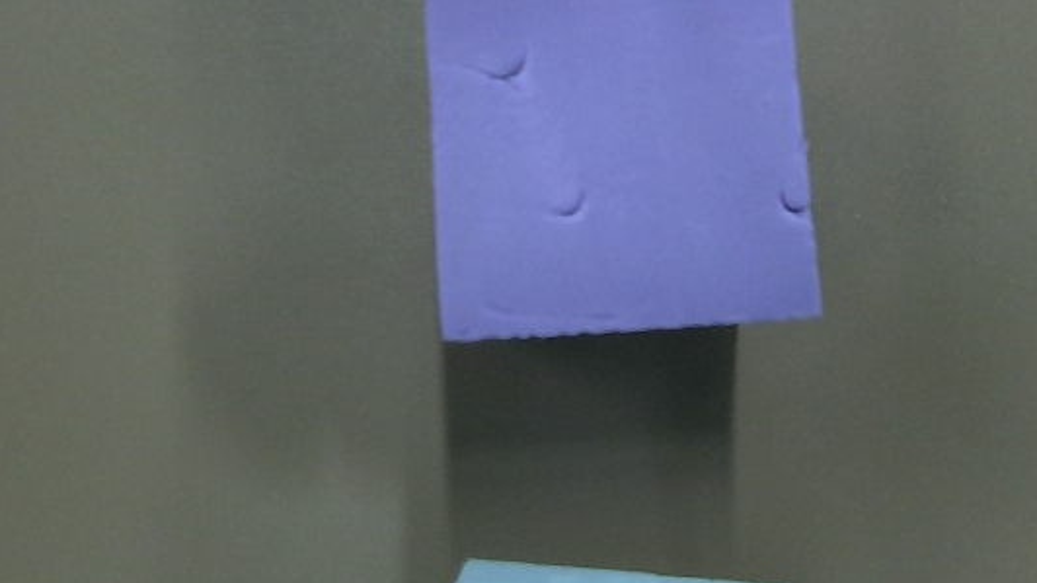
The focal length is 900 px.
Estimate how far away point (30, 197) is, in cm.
20.3
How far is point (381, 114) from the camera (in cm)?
20.7
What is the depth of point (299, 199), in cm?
20.5
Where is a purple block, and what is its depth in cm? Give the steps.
Position in the image: (618, 143)
Edge pixels: (434, 159), (803, 136)
Size in the image = sqrt((803 - 434)^2 + (159 - 136)^2) = 370 px
Actual size: about 6.1 cm
Distance from the camera = focal length * actual size / size in the image = 900 * 6.1 / 370 = 14.8 cm
